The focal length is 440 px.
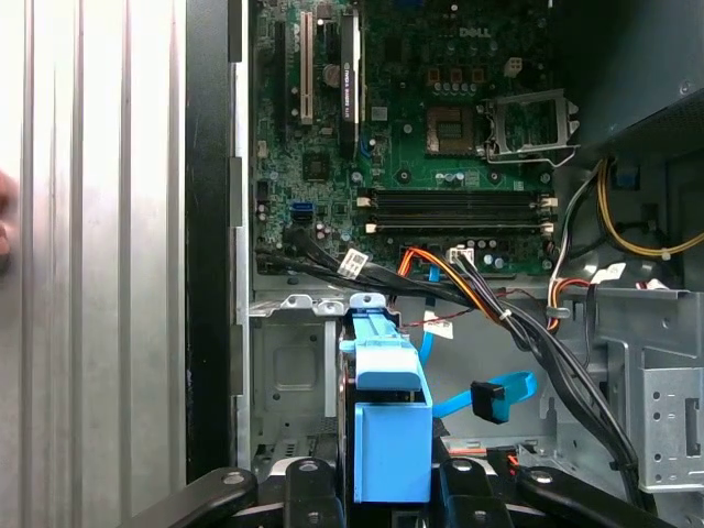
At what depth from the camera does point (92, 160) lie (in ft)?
1.192

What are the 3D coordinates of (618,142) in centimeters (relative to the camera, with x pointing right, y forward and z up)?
(19.2, 30.8, 9.0)

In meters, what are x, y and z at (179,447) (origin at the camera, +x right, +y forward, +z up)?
(-0.140, 0.358, -0.147)

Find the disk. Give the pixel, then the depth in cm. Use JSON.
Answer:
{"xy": [387, 413], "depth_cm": 11.4}

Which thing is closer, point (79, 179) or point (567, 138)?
point (567, 138)

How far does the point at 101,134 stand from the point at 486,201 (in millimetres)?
325

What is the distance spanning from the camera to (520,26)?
360mm

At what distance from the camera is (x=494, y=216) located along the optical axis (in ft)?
1.146

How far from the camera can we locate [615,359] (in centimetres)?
35.1

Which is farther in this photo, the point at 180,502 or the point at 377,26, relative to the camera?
the point at 377,26

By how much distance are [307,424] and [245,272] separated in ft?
0.674

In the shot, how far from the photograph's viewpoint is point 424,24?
358 mm

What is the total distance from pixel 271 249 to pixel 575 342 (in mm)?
231

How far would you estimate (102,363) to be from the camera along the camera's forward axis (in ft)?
1.175

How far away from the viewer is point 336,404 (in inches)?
8.40

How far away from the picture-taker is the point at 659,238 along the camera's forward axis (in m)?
0.369

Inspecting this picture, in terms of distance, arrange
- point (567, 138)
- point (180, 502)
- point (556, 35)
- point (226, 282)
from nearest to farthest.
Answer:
point (180, 502) → point (226, 282) → point (567, 138) → point (556, 35)

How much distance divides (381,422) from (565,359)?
0.699 feet
